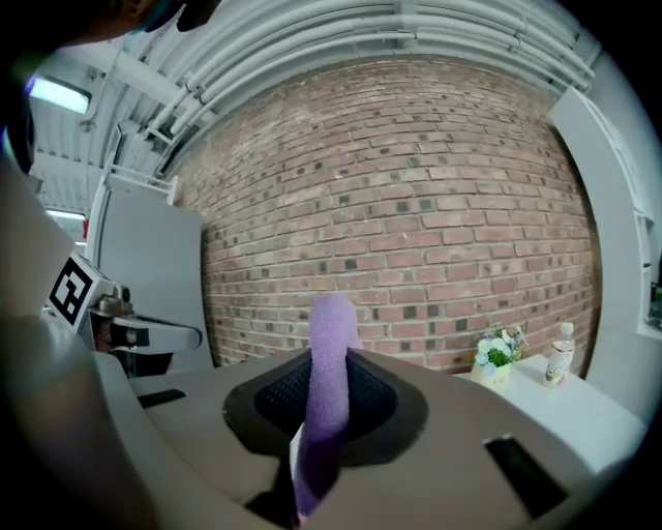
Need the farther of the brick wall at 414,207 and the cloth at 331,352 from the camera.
the brick wall

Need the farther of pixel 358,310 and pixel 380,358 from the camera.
pixel 358,310

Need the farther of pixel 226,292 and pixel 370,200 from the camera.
pixel 226,292

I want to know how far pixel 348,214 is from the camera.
53.5 cm

